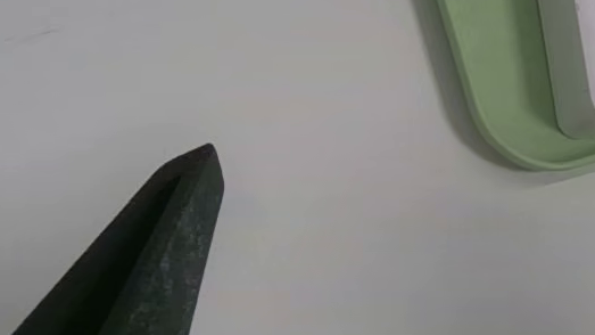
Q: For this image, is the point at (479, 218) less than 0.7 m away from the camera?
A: yes
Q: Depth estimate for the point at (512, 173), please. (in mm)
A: 289 mm
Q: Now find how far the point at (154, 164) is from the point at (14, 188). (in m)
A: 0.045 m
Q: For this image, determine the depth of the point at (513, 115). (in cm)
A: 29.2 cm
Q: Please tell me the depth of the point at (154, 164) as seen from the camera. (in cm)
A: 27.4 cm
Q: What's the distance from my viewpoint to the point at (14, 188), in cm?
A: 26.7 cm
